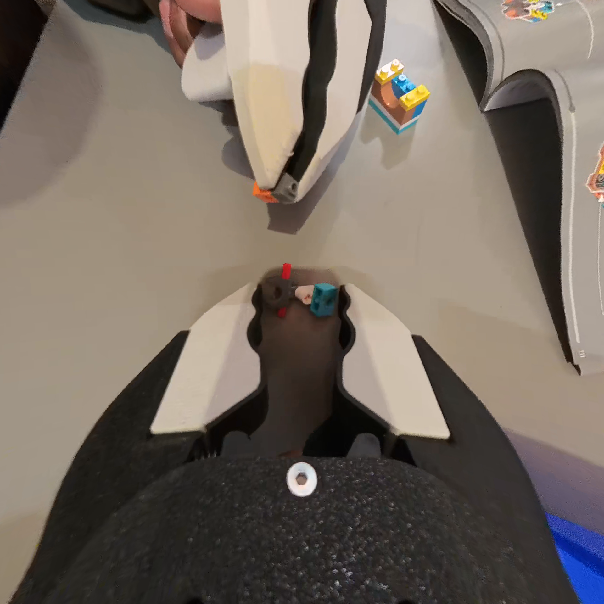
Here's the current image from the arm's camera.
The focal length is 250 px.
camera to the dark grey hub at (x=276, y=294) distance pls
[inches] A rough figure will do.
About 5in
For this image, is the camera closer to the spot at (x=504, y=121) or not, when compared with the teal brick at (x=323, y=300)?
No
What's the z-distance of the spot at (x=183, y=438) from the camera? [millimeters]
About 61mm
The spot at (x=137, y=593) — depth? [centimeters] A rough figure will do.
About 4cm
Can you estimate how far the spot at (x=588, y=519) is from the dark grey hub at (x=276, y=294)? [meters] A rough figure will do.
About 0.19m
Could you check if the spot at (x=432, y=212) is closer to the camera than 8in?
Yes
